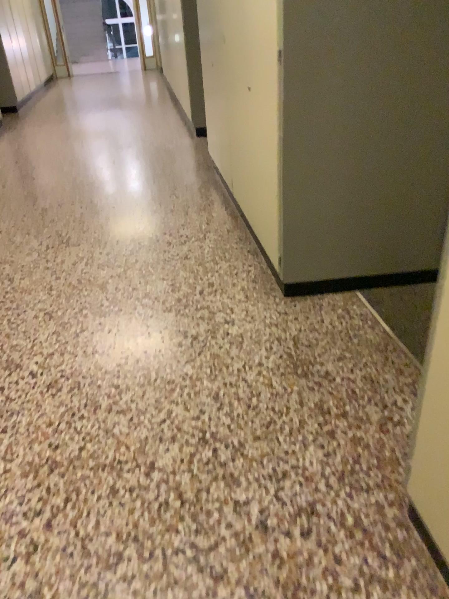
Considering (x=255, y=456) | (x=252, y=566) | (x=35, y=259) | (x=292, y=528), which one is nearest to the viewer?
(x=252, y=566)

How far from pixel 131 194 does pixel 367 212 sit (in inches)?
94.3

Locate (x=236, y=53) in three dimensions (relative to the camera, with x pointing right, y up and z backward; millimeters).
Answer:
(71, 1338, -2762)

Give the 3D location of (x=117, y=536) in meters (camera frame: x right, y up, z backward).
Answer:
(-0.32, -0.73, -1.49)

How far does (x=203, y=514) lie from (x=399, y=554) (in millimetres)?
573

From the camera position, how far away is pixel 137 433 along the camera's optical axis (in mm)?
1837

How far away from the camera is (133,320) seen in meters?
2.50

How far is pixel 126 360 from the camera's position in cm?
223

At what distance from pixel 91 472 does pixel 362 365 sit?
1.15 metres

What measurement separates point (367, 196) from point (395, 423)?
110cm

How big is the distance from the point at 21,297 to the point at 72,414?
111 cm

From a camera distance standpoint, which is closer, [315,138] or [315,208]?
[315,138]

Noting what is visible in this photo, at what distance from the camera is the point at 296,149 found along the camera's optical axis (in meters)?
2.22

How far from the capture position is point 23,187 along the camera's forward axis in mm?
4645

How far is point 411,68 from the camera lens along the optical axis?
81.8 inches

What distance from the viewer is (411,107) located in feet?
7.08

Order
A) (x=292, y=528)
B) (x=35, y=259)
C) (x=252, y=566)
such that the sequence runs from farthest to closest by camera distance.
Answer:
(x=35, y=259) > (x=292, y=528) > (x=252, y=566)

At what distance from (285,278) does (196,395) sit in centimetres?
85

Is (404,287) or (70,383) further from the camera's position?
(404,287)

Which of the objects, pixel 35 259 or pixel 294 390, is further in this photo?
pixel 35 259

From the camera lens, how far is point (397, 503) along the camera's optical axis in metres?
1.52

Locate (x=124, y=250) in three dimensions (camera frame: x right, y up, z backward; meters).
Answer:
(-0.65, 0.28, -3.24)

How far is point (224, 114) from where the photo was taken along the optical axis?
335 cm
